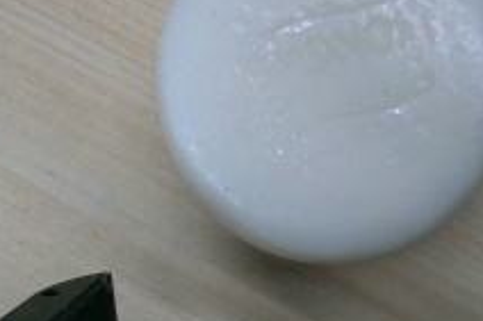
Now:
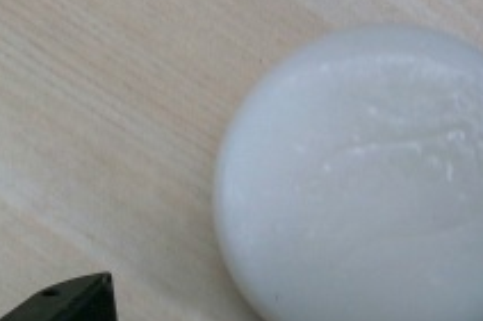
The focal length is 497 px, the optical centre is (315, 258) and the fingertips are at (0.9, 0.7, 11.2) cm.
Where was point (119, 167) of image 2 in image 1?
[74, 99]
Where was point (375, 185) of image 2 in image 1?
[320, 61]
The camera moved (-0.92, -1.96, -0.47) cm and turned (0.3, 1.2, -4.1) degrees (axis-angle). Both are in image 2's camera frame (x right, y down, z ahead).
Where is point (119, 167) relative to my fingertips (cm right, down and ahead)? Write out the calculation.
Same point in image 1: (74, 99)
Lens distortion: small
Corrected for the turn = (74, 99) rotated by (-0.3, -1.2, 4.1) degrees = (74, 83)
Parallax in y = 83 − 167 = -84 px
Pixels from centre = 83 − 258 = -175 px
Depth = (focal length × move down − pixels from centre × move ahead) / parallax = (497 × (-1.96) − (-175) × (-0.47)) / (-84) = (-974.12 − 82.25) / (-84) = -1056.37 / (-84) = 12.6 cm
Right of the camera = (x − centre x) × depth / focal length = (119 − 315) × 12.6 / 497 = -5.0 cm
Down from the camera = (y − centre y) × depth / focal length = (167 − 258) × 12.6 / 497 = -2.3 cm
From the fingertips = (right, down, depth) − fingertips = (-5.0, -2.3, 12.6) − (0.9, 0.7, 11.2) = (-5.9, -3.0, 1.4) cm
Would closing now pinch that exact spot? no
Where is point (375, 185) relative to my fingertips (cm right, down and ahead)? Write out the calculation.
Same point in image 1: (320, 61)
Lens distortion: small
Corrected for the turn = (320, 61) rotated by (-0.3, -1.2, 4.1) degrees = (324, 65)
Parallax in y = 65 − 185 = -120 px
Pixels from centre = 65 − 258 = -193 px
Depth = (focal length × move down − pixels from centre × move ahead) / parallax = (497 × (-1.96) − (-193) × (-0.47)) / (-120) = (-974.12 − 90.71) / (-120) = -1064.83 / (-120) = 8.9 cm
Right of the camera = (x − centre x) × depth / focal length = (375 − 315) × 8.9 / 497 = 1.1 cm
Down from the camera = (y − centre y) × depth / focal length = (185 − 258) × 8.9 / 497 = -1.3 cm
From the fingertips = (right, down, depth) − fingertips = (1.1, -1.3, 8.9) − (0.9, 0.7, 11.2) = (0.2, -2.0, -2.3) cm
Would closing now pinch that exact spot? no
